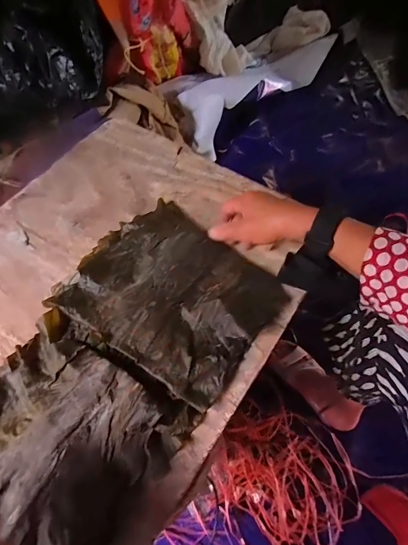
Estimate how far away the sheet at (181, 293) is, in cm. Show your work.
Opposite edges: (85, 256), (238, 366)
Real span ≈ 23.9 cm
Span in pixels = √((238 − 85)² + (366 − 256)²) = 188 px
Focal length ≈ 330 px
Depth = focal length × real span / span in pixels = 330 × 23.9 / 188 = 42.0 cm
